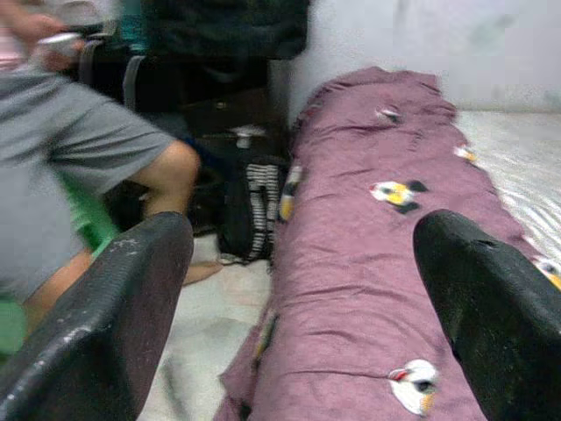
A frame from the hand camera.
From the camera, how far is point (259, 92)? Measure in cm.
99.8 cm
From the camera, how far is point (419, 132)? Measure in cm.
100.6 cm
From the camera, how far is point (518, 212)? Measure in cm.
73.8 cm
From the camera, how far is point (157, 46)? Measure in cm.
92.8 cm
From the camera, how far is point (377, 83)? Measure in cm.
119.1 cm
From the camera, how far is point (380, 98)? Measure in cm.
113.2 cm
